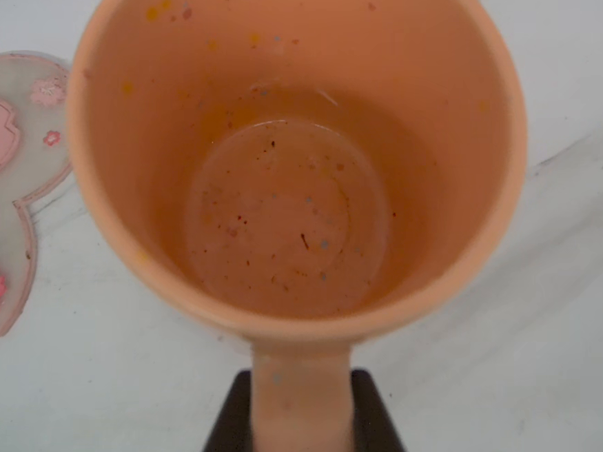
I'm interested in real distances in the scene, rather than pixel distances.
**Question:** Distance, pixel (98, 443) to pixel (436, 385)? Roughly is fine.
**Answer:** 13 centimetres.

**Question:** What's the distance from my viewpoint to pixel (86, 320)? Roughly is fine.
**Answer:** 19 centimetres.

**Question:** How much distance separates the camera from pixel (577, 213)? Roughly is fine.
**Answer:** 21 centimetres.

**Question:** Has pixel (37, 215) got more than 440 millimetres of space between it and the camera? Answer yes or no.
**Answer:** No.

